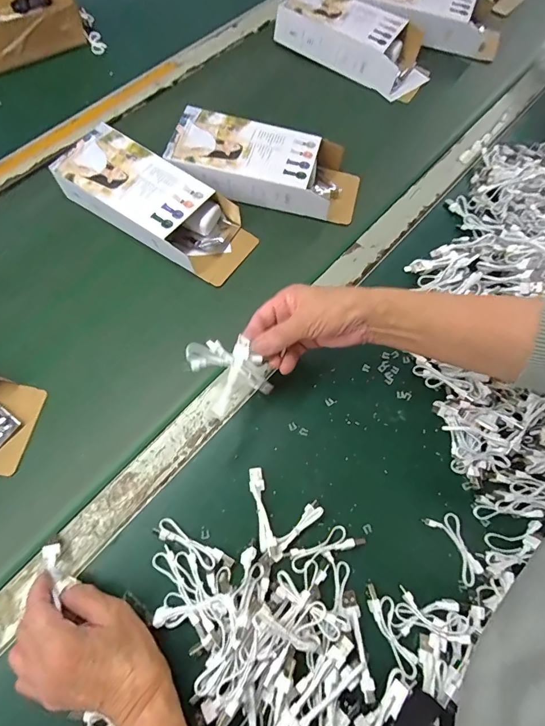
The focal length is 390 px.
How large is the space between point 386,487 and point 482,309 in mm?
197

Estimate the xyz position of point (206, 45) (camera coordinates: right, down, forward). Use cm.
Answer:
(-11.1, -52.9, 64.9)

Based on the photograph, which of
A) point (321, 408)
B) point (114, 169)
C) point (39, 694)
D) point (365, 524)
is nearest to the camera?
point (39, 694)

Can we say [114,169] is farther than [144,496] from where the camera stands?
Yes

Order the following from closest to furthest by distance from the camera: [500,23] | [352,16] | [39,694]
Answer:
[39,694] < [352,16] < [500,23]

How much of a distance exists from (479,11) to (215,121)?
0.538 meters

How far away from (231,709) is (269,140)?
1.963 ft

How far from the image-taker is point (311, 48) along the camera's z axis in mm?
635

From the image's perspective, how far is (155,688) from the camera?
0.297 meters

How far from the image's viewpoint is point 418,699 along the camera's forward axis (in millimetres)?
326

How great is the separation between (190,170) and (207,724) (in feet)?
1.846

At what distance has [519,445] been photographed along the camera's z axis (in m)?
0.402

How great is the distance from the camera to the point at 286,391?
0.435 metres

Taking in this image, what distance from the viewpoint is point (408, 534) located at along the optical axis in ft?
1.291

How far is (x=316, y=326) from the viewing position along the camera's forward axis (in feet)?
1.146

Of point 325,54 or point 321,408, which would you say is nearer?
point 321,408

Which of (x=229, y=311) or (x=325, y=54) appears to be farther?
(x=325, y=54)

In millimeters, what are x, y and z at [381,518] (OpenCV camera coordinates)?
(109, 156, 395)

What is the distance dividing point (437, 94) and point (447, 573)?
717 millimetres

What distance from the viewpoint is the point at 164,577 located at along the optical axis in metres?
0.357

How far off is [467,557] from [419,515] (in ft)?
0.177

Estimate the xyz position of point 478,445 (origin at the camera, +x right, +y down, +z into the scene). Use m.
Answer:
(0.215, 0.085, 0.412)

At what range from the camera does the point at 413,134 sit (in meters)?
0.654
